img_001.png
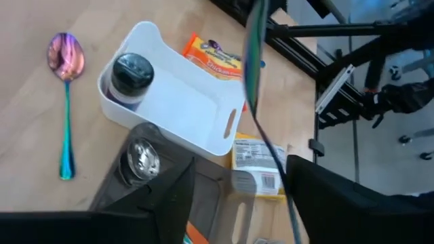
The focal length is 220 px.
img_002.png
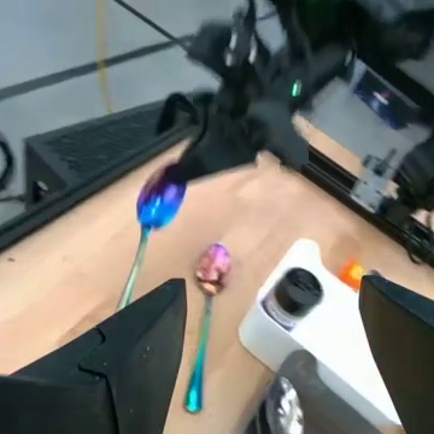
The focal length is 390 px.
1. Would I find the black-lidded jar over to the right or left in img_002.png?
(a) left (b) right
b
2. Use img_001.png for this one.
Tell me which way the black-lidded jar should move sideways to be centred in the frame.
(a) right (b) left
a
